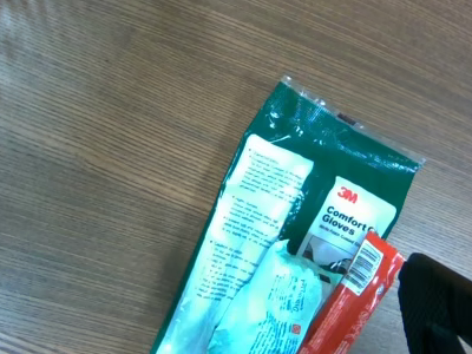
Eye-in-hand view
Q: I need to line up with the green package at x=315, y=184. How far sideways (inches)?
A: That's 3.2 inches right.
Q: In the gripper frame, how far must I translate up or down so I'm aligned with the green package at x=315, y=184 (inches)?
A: The gripper should go 2.9 inches down.
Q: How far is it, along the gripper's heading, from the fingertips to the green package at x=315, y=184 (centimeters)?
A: Looks like 16.0 centimeters.
